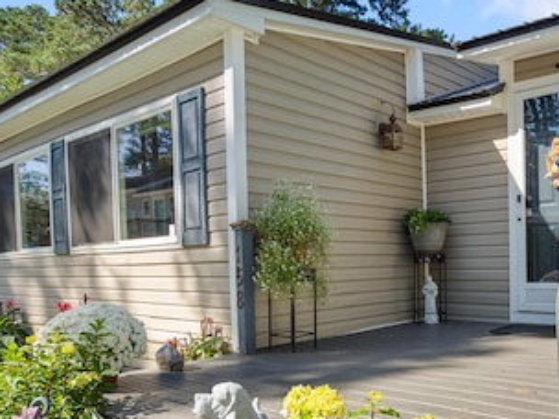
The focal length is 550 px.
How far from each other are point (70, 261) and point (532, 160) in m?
5.21

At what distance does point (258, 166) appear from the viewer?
4624 millimetres

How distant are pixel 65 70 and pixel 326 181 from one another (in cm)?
287

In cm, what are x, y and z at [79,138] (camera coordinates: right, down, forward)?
(-210, -73, 669)

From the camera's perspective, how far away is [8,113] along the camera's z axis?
24.5ft

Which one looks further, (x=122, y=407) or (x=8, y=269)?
(x=8, y=269)

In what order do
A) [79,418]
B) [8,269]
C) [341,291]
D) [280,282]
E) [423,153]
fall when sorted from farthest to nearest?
[8,269] > [423,153] > [341,291] > [280,282] > [79,418]

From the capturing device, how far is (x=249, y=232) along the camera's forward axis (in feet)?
14.4

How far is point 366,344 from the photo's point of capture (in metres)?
4.33

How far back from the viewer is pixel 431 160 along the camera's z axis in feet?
18.9

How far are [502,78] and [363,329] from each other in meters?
2.75

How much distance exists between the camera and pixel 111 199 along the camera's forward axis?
6.13 meters

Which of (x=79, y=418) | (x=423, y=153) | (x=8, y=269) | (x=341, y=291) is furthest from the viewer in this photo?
(x=8, y=269)

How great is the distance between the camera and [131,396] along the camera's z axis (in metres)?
3.05

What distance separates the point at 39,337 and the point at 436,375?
2227mm

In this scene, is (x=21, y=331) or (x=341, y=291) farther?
(x=21, y=331)

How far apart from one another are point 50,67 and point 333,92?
14741 mm

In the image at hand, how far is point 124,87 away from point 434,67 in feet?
10.7

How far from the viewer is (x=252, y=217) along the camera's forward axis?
14.8 ft

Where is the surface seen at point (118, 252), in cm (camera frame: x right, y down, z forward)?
(-157, 47, 597)

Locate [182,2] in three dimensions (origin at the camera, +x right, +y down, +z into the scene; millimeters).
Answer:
(-650, -1484, 4428)

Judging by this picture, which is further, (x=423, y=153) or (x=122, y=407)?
(x=423, y=153)

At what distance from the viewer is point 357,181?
5.29 metres
